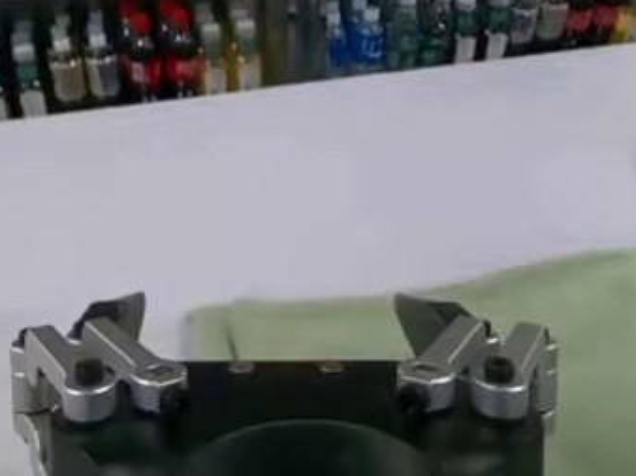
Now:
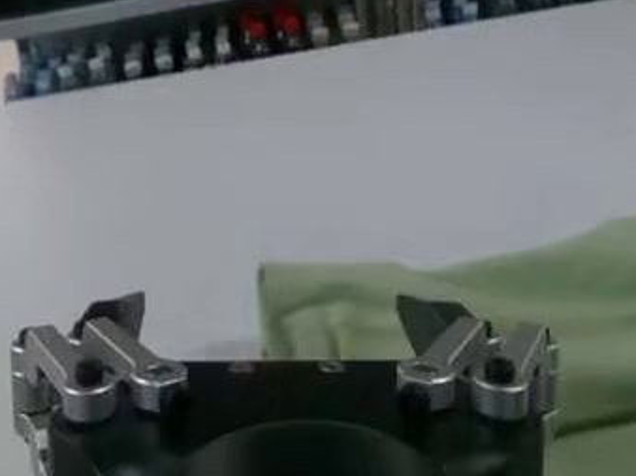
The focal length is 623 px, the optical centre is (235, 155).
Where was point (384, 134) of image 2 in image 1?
[380, 253]
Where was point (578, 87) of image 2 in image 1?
[609, 184]
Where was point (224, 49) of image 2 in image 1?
[99, 42]
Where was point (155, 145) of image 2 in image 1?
[32, 253]
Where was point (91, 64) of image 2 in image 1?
out of view
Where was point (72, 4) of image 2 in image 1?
out of view
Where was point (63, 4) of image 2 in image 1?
out of view
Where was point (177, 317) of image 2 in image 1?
out of view
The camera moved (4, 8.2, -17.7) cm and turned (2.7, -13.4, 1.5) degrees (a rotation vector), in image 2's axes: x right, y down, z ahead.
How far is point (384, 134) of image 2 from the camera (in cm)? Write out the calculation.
In image 1: (380, 253)
Lens distortion: small
With the camera's turn undone = (380, 253) rotated by (-2.7, 13.4, -1.5) degrees = (551, 287)
Disparity in x = 551 - 384 = 167 px
Pixels from centre = 551 - 235 = 316 px
Depth = (focal length * move right - pixels from centre * move ahead) / disparity = (623 * 4 - 316 * (-17.7)) / 167 = (2492 - (-5593.2)) / 167 = 8085.2 / 167 = 48.4 cm
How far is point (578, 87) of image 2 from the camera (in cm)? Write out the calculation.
In image 1: (609, 184)
Lens distortion: small
With the camera's turn undone = (609, 184) rotated by (-2.7, 13.4, -1.5) degrees = (848, 208)
Disparity in x = 848 - 578 = 270 px
Pixels from centre = 848 - 235 = 613 px
Depth = (focal length * move right - pixels from centre * move ahead) / disparity = (623 * 4 - 613 * (-17.7)) / 270 = (2492 - (-10850.1)) / 270 = 13342.1 / 270 = 49.4 cm
